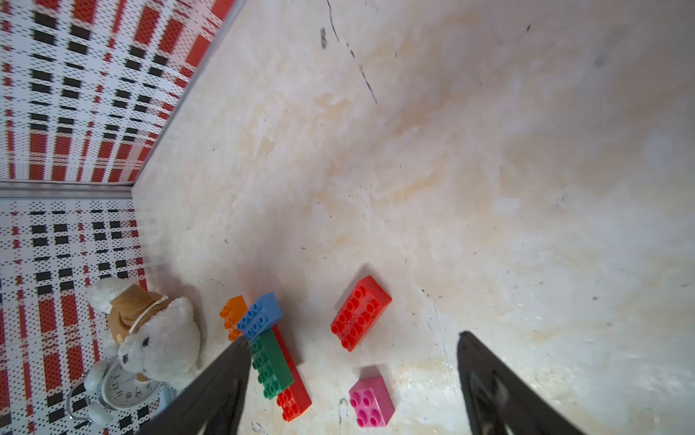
Suppose the picture were reflected as in a mirror. Where would the gripper sit relative to the green studded oblong brick located at 270,364, right or left? -> left
To place a caption next to the blue studded oblong brick located at 260,315 inside the gap between the blue studded oblong brick located at 260,315 and the gripper, should it sit to the left or right of the blue studded oblong brick located at 260,315? -> right
